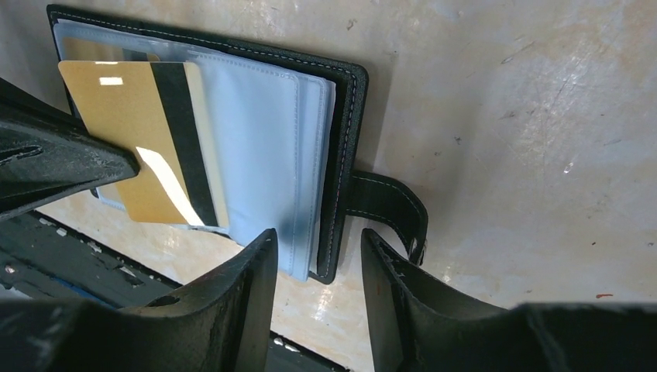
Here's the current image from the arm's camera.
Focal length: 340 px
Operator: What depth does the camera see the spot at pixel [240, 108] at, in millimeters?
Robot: I'd estimate 133 mm.
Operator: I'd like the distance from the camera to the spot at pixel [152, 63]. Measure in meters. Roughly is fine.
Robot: I'd estimate 0.13 m.
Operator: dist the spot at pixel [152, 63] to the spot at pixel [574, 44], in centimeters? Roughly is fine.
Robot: Looks like 14 cm.
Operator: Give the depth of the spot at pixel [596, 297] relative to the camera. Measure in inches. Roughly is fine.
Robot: The camera is 5 in from the spot at pixel [596, 297].
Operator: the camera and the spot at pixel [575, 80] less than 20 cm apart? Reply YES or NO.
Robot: YES.
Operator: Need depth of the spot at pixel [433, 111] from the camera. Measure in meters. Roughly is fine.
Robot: That's 0.12 m.
